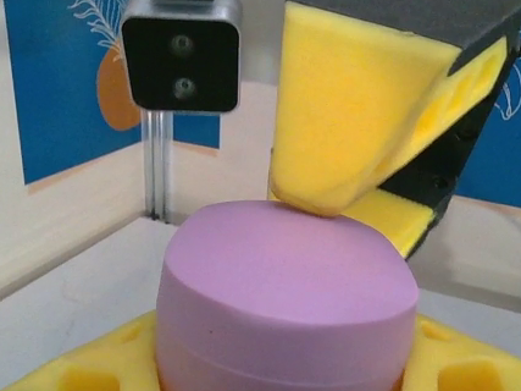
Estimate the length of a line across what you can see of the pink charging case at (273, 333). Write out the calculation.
Actual size ≈ 3.7 cm
Endpoints: (156, 313), (407, 356)
Size in pixels = √((407 - 156)² + (356 - 313)²) = 255 px
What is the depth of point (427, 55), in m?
0.085
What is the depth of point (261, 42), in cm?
18.1
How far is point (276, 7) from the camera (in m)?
0.174
